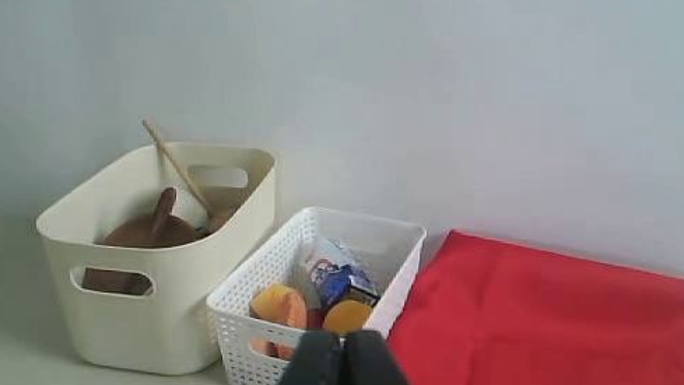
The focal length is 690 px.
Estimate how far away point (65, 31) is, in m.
0.811
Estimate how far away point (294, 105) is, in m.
0.756
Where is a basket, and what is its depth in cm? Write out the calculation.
Position in the image: (158, 331)
Opposite edges: (46, 246), (236, 264)
Span in pixels = sqrt((236 - 46)**2 + (264 - 246)**2) = 191 px
Physical span ~ 16.8 cm
Depth = focal length * physical span / span in pixels = 690 * 16.8 / 191 = 60.7 cm
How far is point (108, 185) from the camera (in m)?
0.757
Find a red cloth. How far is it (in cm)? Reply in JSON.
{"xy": [583, 377], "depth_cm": 62.1}
